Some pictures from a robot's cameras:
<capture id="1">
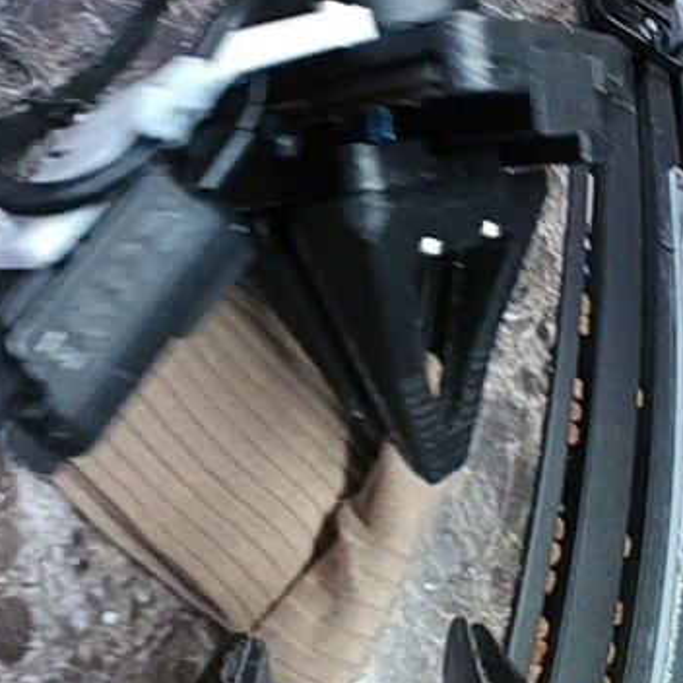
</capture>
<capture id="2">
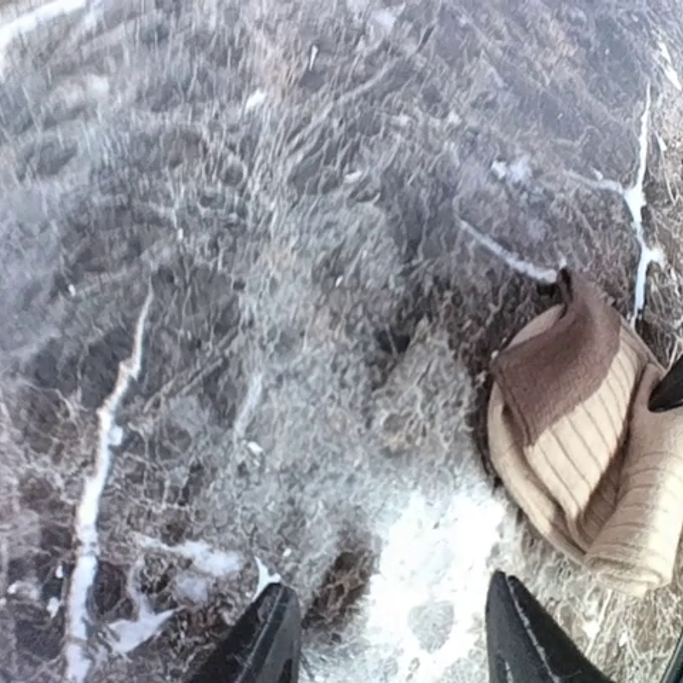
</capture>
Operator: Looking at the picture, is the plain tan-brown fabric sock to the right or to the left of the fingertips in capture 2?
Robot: Right
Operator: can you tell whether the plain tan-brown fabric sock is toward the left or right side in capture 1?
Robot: Left
